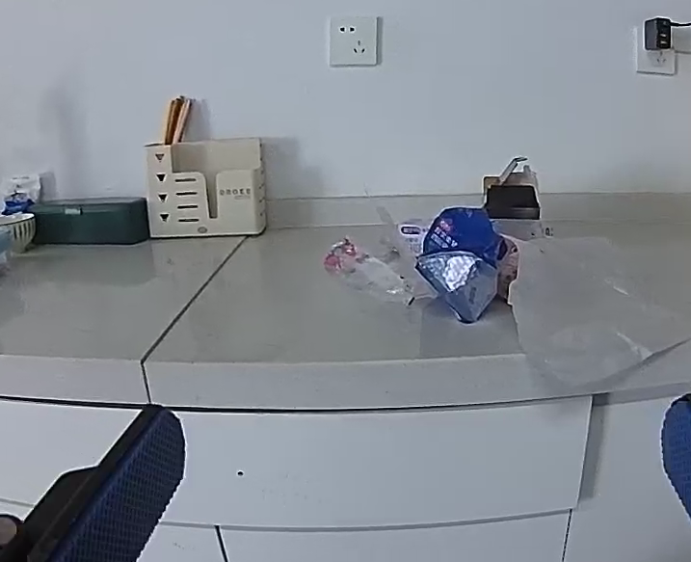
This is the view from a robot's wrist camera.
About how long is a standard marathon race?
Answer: A marathon is about 42.2 kilometres long.
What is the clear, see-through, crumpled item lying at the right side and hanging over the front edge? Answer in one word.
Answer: Bag
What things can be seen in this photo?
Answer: A countertop with drawers below, crumpled wrappers, a clear plastic bag, a cream holder with sticks in it, a dark green case, a small open box, wall sockets and a black plug.
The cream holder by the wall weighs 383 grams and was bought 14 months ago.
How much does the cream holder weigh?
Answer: 383 grams
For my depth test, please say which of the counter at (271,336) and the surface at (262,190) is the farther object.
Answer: surface at (262,190)
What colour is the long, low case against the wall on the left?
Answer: The case is dark green.
